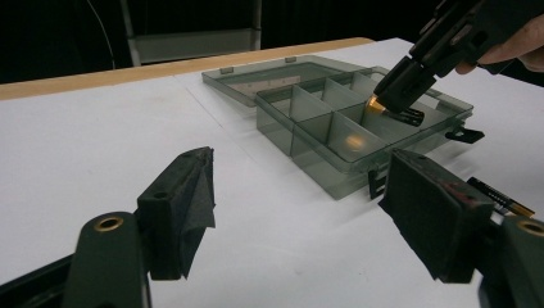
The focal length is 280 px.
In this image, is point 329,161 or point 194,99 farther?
point 194,99

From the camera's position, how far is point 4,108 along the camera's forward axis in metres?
0.30

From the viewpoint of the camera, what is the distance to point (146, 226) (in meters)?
0.07

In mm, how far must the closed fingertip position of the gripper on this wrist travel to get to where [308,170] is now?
137

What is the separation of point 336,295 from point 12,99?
395 millimetres

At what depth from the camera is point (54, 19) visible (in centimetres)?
124.3

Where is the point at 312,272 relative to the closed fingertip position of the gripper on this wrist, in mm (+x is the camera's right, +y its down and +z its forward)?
(16, 68, 63)

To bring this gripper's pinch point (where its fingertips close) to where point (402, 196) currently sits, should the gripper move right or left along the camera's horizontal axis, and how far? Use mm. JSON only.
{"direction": "right", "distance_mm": 33}

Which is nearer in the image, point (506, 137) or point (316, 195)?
point (316, 195)

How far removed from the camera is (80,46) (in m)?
1.38

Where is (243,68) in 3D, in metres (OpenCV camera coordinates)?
(-0.045, -0.131, 0.425)

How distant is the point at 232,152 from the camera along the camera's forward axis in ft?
0.88

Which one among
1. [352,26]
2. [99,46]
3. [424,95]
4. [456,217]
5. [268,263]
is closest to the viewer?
[456,217]

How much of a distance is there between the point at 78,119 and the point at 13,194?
109 millimetres

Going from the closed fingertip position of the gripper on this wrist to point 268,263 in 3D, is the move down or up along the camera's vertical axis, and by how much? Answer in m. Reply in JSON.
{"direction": "down", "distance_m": 0.063}

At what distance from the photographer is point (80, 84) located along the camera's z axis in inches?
15.30

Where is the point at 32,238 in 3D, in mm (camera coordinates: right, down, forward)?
(-156, 54, 179)

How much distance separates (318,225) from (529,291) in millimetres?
162

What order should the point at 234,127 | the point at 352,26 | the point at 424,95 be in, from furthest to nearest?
the point at 352,26 → the point at 424,95 → the point at 234,127

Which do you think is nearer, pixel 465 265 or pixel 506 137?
pixel 465 265

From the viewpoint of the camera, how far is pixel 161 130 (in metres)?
0.29

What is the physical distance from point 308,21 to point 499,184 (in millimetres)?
1792

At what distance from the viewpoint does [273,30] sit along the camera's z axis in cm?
182.5

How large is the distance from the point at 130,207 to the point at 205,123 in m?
0.13

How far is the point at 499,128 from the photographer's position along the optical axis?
0.35 meters

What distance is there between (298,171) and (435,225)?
0.18m

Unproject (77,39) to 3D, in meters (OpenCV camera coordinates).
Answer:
(-0.962, -0.569, 1.363)
